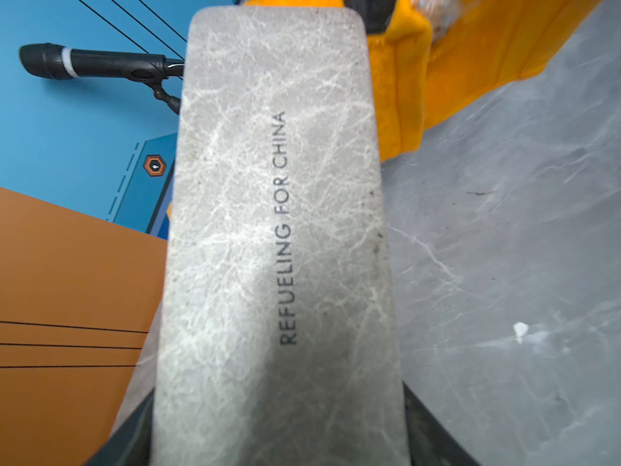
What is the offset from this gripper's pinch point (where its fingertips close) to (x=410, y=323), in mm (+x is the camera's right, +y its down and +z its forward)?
(100, 29, 158)

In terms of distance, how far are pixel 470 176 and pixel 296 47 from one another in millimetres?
223

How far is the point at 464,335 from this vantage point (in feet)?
0.75

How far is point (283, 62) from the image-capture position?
96 millimetres

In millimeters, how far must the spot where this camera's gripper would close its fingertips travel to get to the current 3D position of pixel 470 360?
189

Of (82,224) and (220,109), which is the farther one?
(82,224)

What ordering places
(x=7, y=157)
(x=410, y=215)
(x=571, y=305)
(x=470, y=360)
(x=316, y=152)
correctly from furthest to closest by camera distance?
(x=7, y=157)
(x=410, y=215)
(x=470, y=360)
(x=571, y=305)
(x=316, y=152)

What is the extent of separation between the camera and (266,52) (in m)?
0.10

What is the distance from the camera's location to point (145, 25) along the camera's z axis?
1.601ft

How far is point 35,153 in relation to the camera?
382mm

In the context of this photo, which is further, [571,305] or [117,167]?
[117,167]

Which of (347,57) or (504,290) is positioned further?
(504,290)

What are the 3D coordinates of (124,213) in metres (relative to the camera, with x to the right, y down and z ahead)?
(-0.380, -0.037, 0.492)

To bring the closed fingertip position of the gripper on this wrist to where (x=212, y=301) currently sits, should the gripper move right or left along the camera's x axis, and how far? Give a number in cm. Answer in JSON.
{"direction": "left", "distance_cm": 1.7}

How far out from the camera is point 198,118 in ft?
0.28

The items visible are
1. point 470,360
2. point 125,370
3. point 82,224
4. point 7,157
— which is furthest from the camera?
point 125,370

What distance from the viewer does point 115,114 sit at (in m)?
0.46

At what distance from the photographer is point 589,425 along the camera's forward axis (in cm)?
18.1

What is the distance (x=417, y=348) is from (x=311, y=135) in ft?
0.73

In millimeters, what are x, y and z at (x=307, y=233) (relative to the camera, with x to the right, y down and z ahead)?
(-1, 0, 79)

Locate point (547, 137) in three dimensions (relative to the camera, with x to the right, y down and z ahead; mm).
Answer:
(192, -74, 235)

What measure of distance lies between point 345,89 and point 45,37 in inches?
22.72

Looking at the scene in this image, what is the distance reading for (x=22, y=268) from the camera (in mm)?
393

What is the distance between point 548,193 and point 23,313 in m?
0.72

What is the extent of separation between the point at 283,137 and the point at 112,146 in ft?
1.77

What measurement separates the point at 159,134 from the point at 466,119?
539 millimetres

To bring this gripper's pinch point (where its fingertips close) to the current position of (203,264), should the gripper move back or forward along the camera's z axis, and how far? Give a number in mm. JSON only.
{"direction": "back", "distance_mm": 23}
